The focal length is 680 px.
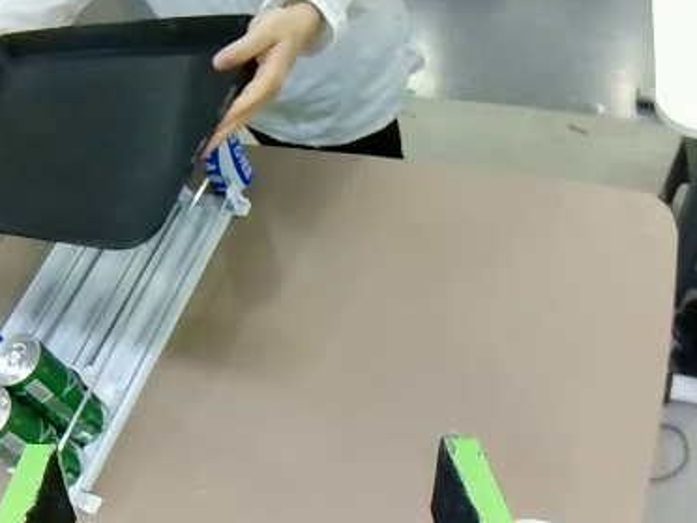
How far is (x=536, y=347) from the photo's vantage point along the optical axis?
600 millimetres

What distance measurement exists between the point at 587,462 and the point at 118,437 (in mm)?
432

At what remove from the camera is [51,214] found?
1.798 feet

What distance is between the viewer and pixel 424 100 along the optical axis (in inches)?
85.68

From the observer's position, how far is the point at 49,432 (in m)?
0.55

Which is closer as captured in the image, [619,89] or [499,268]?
[499,268]

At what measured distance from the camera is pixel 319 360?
63.3cm

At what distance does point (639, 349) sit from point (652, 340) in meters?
0.02

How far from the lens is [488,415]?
572mm

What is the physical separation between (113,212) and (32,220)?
8.6 centimetres

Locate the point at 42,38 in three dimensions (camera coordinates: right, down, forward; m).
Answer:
(-0.348, -0.257, 0.695)

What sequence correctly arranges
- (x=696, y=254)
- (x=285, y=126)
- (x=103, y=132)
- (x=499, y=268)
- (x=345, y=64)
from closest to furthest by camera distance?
(x=103, y=132) → (x=499, y=268) → (x=345, y=64) → (x=285, y=126) → (x=696, y=254)

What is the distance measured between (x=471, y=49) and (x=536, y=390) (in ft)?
6.35

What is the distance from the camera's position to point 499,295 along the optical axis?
638mm

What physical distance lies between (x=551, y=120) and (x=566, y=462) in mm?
1666

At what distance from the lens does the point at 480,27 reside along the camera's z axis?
236.0 cm

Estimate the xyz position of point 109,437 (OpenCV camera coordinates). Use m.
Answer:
(-0.230, 0.174, 0.619)

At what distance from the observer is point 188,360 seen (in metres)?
0.66

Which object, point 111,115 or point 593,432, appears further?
point 111,115

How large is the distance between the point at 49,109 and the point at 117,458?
364 mm

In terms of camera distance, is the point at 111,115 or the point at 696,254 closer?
the point at 111,115

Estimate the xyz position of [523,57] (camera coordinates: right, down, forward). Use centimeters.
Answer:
(61.4, -69.2, 221.5)

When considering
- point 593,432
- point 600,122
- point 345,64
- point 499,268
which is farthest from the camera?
point 600,122
